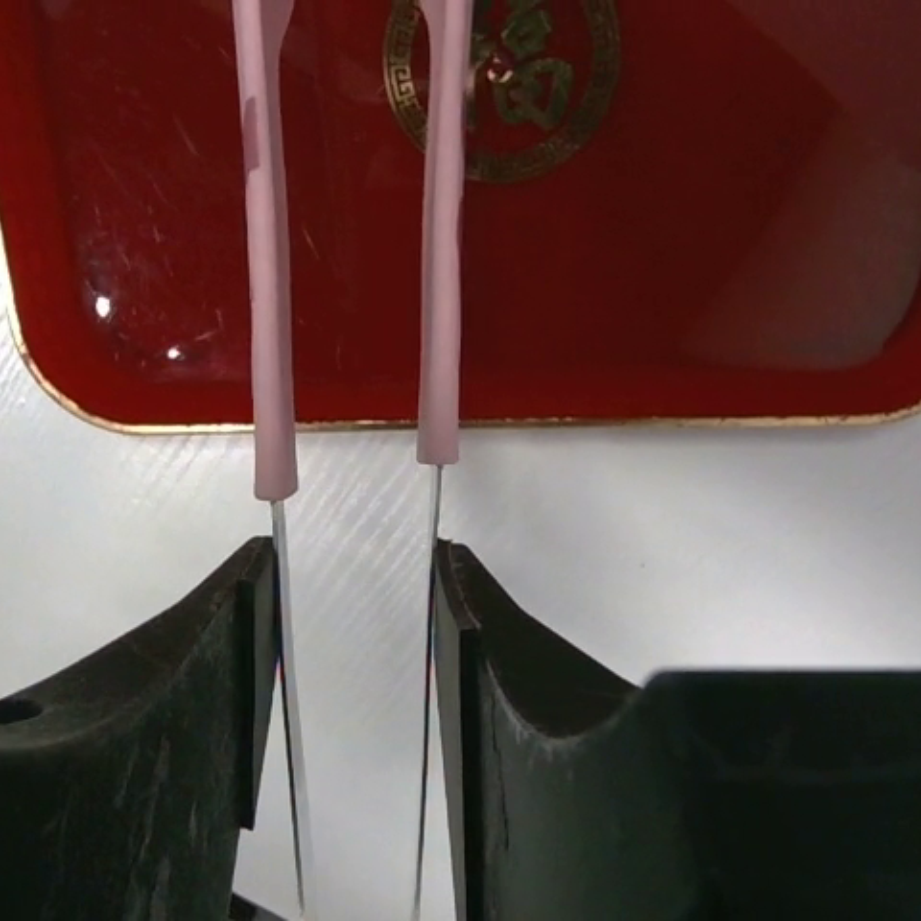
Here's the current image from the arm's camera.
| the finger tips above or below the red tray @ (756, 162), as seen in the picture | below |
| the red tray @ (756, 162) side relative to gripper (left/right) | right |
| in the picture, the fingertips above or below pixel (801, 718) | above |
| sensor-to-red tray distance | 20.1 cm |
